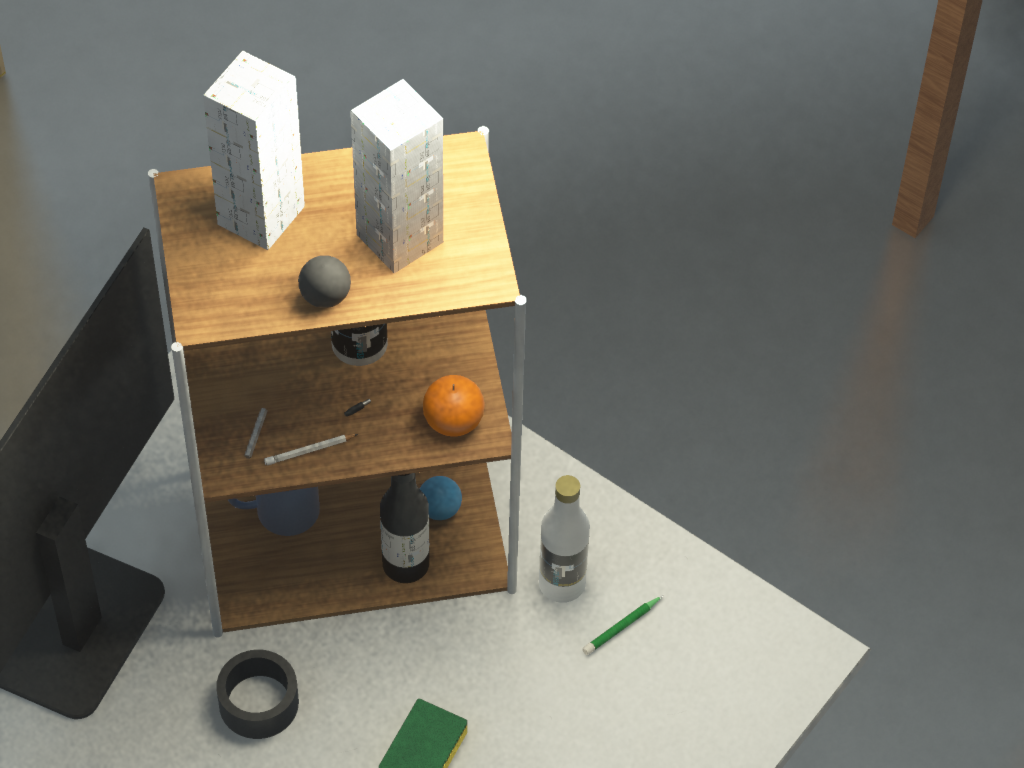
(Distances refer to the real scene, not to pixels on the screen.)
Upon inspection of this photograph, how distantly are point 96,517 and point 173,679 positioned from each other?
0.737ft

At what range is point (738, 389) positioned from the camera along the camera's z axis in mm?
4803

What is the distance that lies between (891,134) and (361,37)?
976mm

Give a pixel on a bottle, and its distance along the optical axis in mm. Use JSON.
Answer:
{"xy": [564, 544], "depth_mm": 3512}

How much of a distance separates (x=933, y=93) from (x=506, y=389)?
0.856 m

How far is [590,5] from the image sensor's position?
17.309 feet

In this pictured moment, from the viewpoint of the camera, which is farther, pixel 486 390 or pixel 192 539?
pixel 192 539

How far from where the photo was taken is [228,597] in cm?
361.4

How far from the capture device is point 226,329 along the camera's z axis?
3088 mm

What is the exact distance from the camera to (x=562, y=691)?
3.557 meters

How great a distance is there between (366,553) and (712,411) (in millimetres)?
1250

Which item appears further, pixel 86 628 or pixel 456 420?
pixel 86 628

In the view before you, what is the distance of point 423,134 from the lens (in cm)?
297.6

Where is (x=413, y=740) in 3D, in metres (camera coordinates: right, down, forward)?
(-0.120, 0.433, 3.482)

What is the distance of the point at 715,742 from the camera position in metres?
3.521

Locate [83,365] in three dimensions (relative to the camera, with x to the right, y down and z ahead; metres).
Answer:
(-0.493, -0.021, 3.300)

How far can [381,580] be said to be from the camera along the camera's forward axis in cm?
363.2

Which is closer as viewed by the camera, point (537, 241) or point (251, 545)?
point (251, 545)

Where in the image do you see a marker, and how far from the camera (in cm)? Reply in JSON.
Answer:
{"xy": [619, 626], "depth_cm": 359.7}
